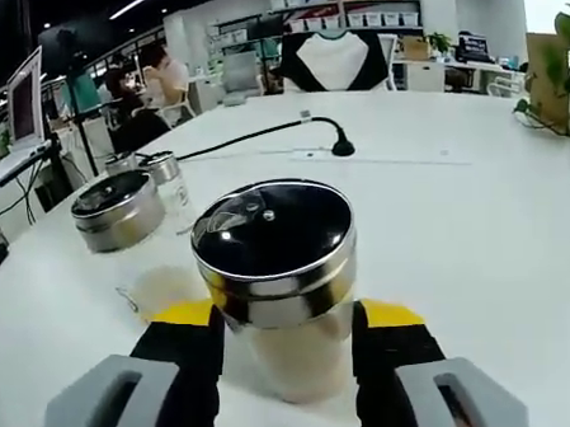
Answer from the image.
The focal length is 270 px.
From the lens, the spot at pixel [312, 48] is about 1.008 metres away.
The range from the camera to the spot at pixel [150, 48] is 1.537 metres.
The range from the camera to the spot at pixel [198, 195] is 0.365 metres.
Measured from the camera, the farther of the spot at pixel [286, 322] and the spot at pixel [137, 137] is the spot at pixel [137, 137].
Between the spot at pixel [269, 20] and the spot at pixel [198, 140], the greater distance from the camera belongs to the spot at pixel [269, 20].
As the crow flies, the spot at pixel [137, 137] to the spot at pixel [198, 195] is 1.825 metres.
